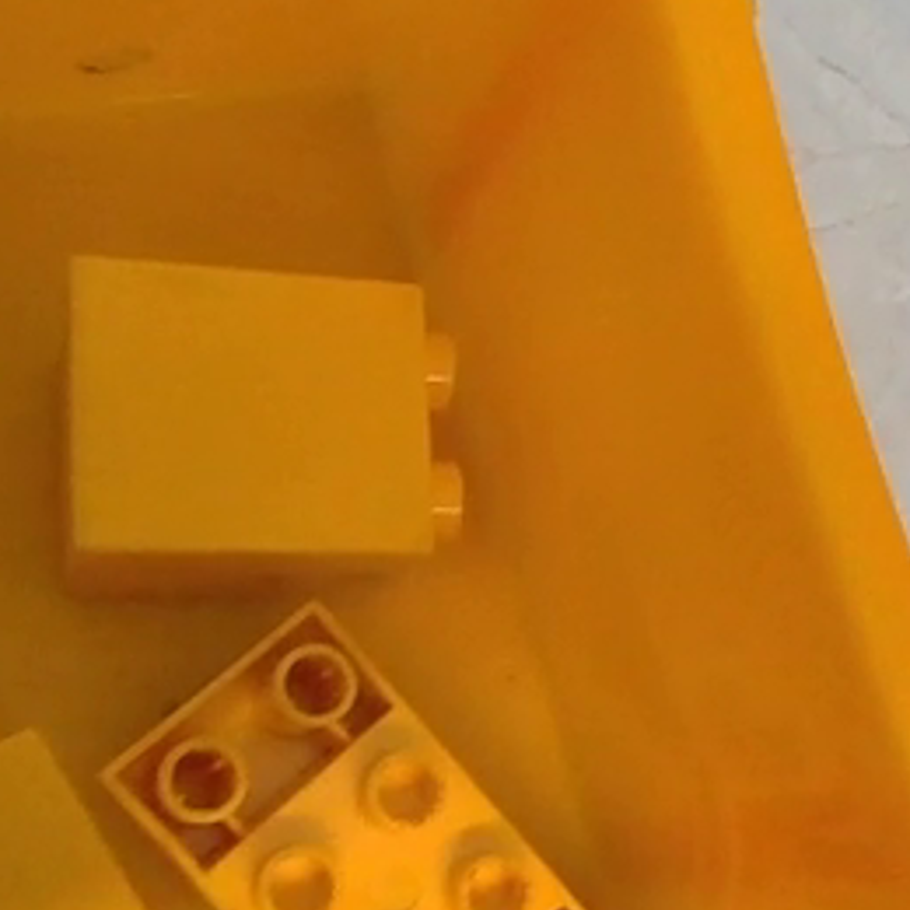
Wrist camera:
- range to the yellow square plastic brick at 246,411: 5.8 inches
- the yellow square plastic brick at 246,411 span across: 1.5 inches
